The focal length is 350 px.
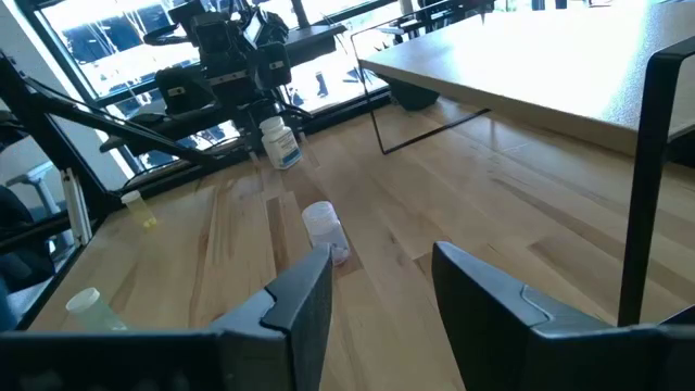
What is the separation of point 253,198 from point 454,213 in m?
0.32

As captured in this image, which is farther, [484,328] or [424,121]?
[424,121]

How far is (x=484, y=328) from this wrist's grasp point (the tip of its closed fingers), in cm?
4.1

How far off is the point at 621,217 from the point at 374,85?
0.61 metres

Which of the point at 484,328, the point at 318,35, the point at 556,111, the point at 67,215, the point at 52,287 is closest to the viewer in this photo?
the point at 484,328

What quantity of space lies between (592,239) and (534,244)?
46 millimetres

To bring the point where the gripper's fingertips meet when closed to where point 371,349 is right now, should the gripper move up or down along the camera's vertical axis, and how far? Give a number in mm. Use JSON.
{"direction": "down", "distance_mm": 100}

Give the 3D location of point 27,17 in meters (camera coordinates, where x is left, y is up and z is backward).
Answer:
(2.356, 1.273, -2.520)

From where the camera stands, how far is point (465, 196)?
1.319 ft

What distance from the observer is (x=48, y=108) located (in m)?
0.58

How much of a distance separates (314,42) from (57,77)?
267.6 cm

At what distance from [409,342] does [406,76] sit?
0.809ft

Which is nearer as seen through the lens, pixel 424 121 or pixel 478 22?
pixel 478 22

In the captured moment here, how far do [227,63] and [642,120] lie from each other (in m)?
0.51

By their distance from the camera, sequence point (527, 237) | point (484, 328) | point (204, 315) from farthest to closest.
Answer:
1. point (204, 315)
2. point (527, 237)
3. point (484, 328)

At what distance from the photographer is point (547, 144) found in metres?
0.44

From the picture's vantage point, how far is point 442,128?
567mm

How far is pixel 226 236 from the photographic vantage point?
1.568 feet

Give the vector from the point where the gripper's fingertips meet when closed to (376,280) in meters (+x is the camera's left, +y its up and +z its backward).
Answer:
(-0.010, -0.062, -0.220)

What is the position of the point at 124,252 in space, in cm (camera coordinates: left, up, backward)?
(34.8, -8.7, -52.7)

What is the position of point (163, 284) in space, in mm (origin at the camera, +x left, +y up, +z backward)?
(232, -108, -425)

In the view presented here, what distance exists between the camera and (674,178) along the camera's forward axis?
1.083ft

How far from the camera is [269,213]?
0.50 m

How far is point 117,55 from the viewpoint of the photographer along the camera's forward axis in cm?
280.3

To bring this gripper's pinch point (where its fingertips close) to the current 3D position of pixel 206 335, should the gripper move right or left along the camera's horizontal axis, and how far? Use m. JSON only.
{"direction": "left", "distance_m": 0.025}

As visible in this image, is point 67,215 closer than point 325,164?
No

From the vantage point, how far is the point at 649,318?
0.23 metres
